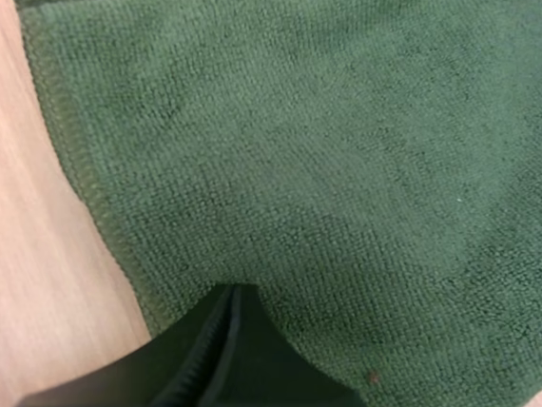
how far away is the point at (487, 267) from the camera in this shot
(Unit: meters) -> Its depth is about 0.134 m.
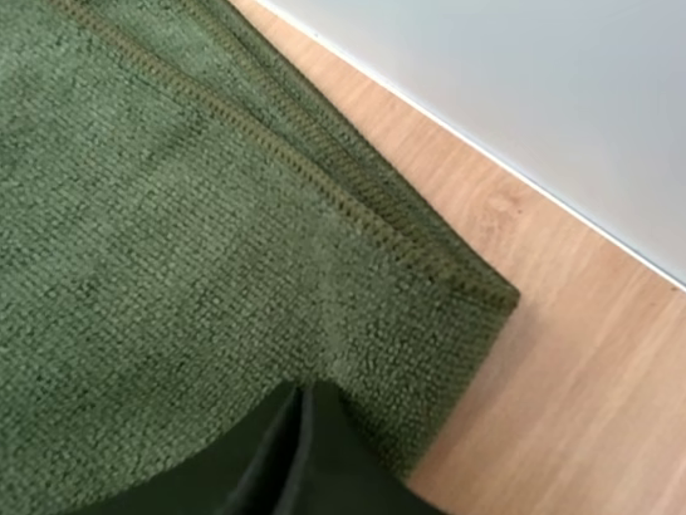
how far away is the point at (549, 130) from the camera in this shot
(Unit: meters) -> Its depth is about 0.135 m.
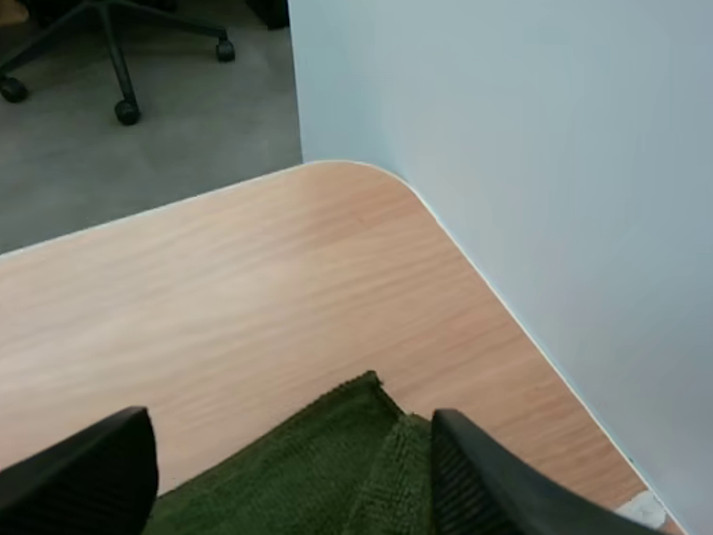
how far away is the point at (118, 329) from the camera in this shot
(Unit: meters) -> Its depth is about 0.221 m.
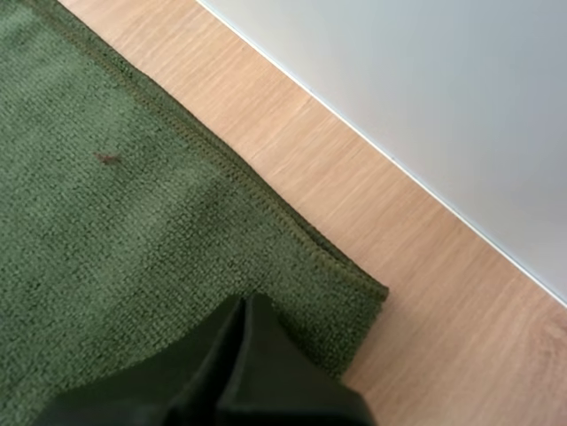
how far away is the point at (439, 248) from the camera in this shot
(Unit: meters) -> Its depth is about 0.129 m.
